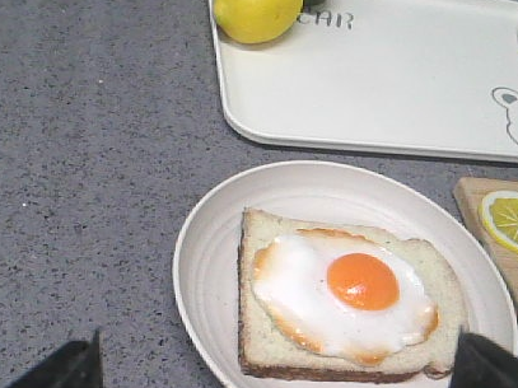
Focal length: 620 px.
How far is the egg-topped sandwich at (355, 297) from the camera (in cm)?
36.9
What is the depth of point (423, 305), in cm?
35.6
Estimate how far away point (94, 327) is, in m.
0.327
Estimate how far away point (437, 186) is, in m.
0.468
